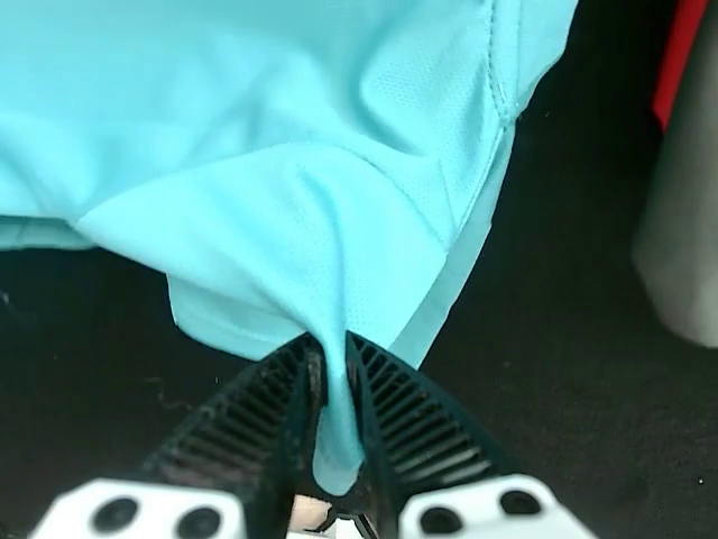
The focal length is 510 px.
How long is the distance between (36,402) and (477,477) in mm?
258

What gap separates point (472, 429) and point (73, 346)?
0.725 feet

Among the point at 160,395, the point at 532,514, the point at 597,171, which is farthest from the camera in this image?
the point at 160,395

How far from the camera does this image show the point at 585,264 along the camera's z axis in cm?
22.9

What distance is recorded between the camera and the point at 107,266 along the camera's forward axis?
232 mm

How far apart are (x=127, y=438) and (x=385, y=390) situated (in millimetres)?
218

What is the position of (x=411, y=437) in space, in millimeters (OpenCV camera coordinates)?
(11, 32, 93)

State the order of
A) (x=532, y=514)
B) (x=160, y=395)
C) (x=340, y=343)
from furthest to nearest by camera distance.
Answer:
(x=160, y=395) > (x=340, y=343) > (x=532, y=514)

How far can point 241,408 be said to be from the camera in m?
0.099

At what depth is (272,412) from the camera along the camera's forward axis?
3.92 inches

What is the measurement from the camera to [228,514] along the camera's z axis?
0.073 metres

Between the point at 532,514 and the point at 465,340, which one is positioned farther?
the point at 465,340

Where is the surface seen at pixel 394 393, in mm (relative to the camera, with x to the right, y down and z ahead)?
(8, 27, 105)

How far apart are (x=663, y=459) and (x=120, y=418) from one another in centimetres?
28.6

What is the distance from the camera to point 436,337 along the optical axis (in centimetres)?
24.4

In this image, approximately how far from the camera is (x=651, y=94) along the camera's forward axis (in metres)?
0.198

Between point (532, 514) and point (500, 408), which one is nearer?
point (532, 514)

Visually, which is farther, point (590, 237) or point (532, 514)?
point (590, 237)

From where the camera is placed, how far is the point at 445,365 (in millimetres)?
250

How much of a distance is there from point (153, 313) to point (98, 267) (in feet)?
0.104

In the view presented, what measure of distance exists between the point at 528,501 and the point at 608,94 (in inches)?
6.87

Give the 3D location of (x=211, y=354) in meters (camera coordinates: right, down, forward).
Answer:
(-0.069, 0.045, 0.248)

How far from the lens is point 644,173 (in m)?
0.213
